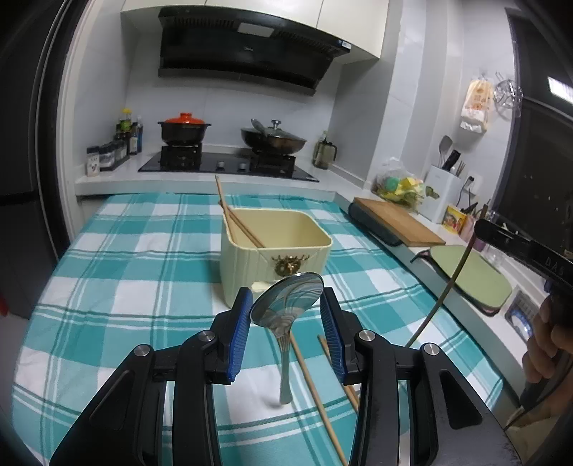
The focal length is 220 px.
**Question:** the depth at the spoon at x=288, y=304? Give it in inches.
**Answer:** 4.0 in

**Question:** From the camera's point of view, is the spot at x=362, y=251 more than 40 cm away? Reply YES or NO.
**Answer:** YES

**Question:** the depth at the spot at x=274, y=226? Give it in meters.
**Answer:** 0.419 m

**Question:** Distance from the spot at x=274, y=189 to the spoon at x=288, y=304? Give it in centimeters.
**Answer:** 71.7 cm

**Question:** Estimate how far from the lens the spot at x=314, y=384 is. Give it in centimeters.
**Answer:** 24.8 cm

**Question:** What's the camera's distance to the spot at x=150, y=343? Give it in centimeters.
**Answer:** 24.1 cm

